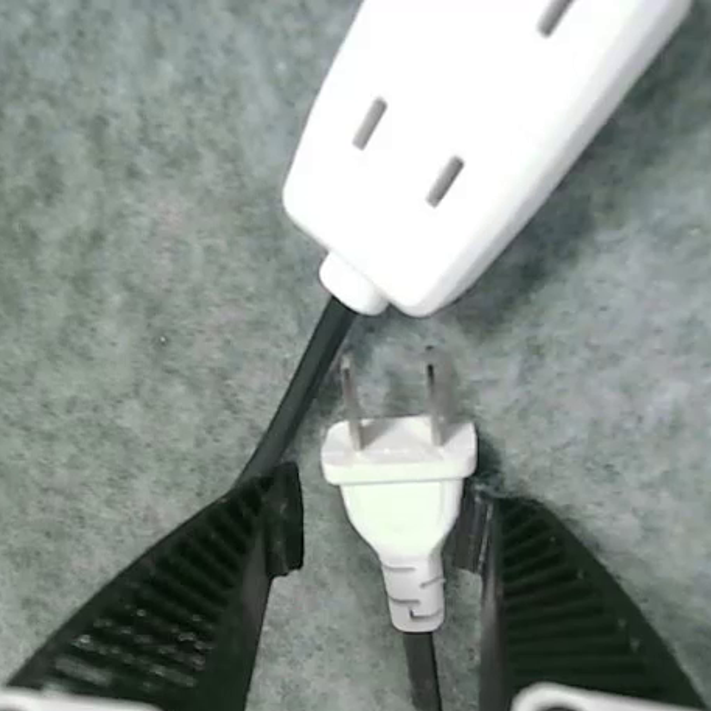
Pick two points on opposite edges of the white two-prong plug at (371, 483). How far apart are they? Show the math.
True size ≈ 2.2 cm
Opposite edges: (323, 473), (459, 501)
Apparent size = √((459 − 323)² + (501 − 473)²) = 139 px
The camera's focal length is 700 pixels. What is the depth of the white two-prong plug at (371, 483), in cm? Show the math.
Distance from the camera = focal length × true size ÷ apparent size = 700 × 2.2 ÷ 139 = 11.1 cm
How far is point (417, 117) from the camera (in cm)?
8.1
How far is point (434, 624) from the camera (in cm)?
12.2
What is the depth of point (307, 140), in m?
0.089
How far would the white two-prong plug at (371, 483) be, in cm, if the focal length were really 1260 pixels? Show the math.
Distance from the camera = focal length × true size ÷ apparent size = 1260 × 2.2 ÷ 139 = 19.9 cm
